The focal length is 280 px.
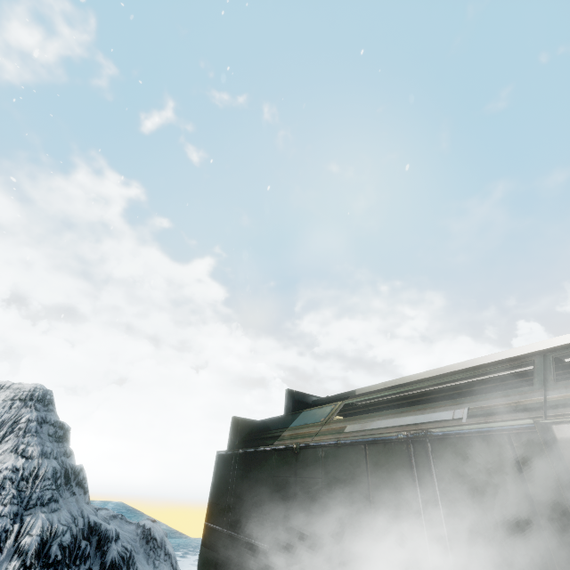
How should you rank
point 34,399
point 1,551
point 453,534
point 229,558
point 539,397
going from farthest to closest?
point 34,399 > point 1,551 > point 229,558 > point 539,397 > point 453,534

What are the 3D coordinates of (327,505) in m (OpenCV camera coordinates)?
(0.60, 3.13, 4.05)

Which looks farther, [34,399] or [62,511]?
[34,399]

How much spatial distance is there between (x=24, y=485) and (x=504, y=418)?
1107 centimetres

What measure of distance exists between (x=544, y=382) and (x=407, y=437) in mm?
1615

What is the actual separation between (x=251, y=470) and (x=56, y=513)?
612 cm

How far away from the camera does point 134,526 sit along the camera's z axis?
1109cm

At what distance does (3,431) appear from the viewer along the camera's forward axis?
8531 mm

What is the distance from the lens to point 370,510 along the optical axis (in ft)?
11.5

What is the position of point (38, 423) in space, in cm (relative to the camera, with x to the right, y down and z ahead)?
(-807, 454, 934)

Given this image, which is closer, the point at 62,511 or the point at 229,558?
the point at 229,558

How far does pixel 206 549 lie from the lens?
6266 millimetres

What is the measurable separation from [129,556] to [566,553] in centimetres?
1113

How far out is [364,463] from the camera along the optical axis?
12.5 ft

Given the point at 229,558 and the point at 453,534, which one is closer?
the point at 453,534

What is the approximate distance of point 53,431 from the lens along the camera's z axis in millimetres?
9547

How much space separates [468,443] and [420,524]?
1.00 meters

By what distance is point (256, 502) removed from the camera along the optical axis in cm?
541

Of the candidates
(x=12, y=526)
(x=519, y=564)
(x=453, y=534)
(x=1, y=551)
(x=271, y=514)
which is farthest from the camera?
(x=12, y=526)

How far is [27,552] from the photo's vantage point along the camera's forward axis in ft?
21.0

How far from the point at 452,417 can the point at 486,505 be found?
1015 mm

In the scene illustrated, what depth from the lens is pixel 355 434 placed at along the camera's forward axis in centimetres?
453

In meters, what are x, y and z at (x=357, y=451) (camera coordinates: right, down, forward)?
(1.01, 2.32, 3.96)
